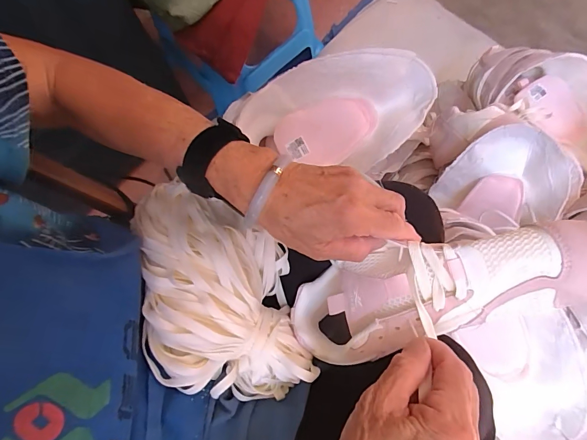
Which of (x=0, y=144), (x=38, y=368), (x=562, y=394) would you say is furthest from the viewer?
(x=562, y=394)

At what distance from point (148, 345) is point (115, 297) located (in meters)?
0.051

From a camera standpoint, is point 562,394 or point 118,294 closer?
point 118,294

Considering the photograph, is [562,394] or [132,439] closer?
[132,439]

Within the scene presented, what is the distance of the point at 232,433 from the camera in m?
0.327

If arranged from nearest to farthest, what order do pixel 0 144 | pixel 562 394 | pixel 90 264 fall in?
pixel 0 144, pixel 90 264, pixel 562 394

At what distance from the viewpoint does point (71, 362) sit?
250 mm

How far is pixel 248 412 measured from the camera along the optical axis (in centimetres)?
33.9

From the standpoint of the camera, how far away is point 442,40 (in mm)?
895

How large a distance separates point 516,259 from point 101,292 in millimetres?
303

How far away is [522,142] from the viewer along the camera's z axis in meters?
0.498

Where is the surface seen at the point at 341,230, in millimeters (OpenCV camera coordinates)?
(34, 7, 259)

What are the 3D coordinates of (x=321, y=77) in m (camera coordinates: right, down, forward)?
(0.033, -0.168, 0.435)

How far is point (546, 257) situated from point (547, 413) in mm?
290

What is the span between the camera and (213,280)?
1.030 ft

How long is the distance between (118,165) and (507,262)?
32.33 inches

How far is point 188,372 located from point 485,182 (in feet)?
1.543

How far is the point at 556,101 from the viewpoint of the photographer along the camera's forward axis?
0.643m

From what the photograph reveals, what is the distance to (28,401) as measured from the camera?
215 millimetres

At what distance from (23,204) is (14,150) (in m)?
0.053

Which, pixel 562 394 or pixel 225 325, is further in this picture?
pixel 562 394

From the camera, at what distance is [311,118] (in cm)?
46.1

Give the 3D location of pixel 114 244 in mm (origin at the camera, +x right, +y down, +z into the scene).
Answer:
(-164, 22, 335)
